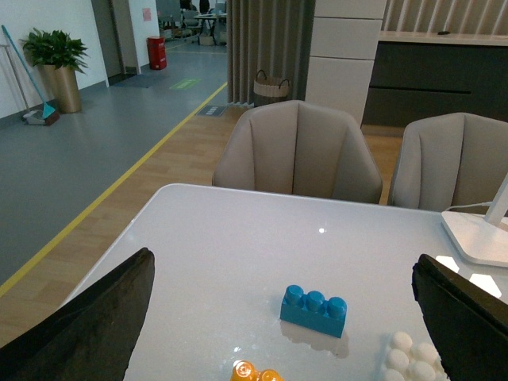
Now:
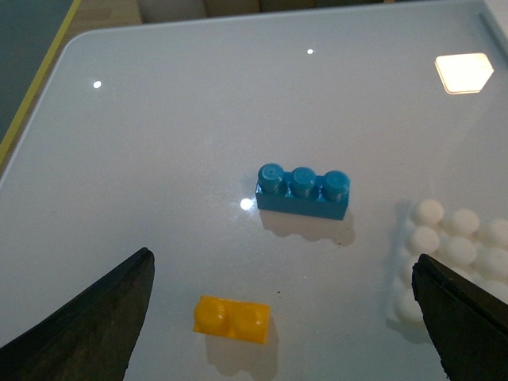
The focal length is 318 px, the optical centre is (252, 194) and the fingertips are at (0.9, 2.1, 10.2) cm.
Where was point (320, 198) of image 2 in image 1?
[325, 315]
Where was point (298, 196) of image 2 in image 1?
[310, 310]
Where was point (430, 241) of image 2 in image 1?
[402, 360]
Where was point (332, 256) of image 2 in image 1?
[331, 364]
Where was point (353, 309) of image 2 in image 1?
out of view
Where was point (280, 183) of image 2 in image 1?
[299, 299]
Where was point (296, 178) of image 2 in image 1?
[311, 296]
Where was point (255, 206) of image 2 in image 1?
[278, 317]
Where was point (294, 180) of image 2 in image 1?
[310, 297]
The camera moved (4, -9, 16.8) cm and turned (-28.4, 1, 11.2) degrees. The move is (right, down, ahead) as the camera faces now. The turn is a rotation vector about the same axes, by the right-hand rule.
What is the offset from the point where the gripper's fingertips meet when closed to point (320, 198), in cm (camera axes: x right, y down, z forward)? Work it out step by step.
In image 1: (325, 315)
Lens distortion: small
Without the rotation = (325, 315) rotated by (28.4, -1, -11.2) degrees = (322, 138)
Disparity in y = 138 - 198 = -60 px
Pixels from centre = 138 - 194 = -56 px
Depth = (focal length × move down - pixels from centre × move ahead) / disparity = (318 × (-9) - (-56) × 16.8) / (-60) = (-2862 - (-940.8)) / (-60) = -1921.2 / (-60) = 32.0 cm
Right of the camera = (x - centre x) × depth / focal length = (320 - 252) × 32.0 / 318 = 6.8 cm
Down from the camera = (y - centre y) × depth / focal length = (198 - 194) × 32.0 / 318 = 0.4 cm
From the fingertips = (right, down, depth) - fingertips = (6.8, 0.4, 32.0) - (0.9, 2.1, 10.2) = (5.9, -1.7, 21.8) cm
Would the fingertips close on that exact spot? no
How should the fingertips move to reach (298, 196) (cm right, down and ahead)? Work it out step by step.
In image 1: (310, 310)
Lens distortion: small
Without the rotation = (310, 310) rotated by (28.4, -1, -11.2) degrees = (307, 136)
Disparity in y = 136 - 196 = -60 px
Pixels from centre = 136 - 194 = -58 px
Depth = (focal length × move down - pixels from centre × move ahead) / disparity = (318 × (-9) - (-58) × 16.8) / (-60) = (-2862 - (-974.4)) / (-60) = -1887.6 / (-60) = 31.5 cm
Right of the camera = (x - centre x) × depth / focal length = (298 - 252) × 31.5 / 318 = 4.6 cm
Down from the camera = (y - centre y) × depth / focal length = (196 - 194) × 31.5 / 318 = 0.2 cm
From the fingertips = (right, down, depth) - fingertips = (4.6, 0.2, 31.5) - (0.9, 2.1, 10.2) = (3.7, -1.9, 21.3) cm
Would the fingertips close on that exact spot? no
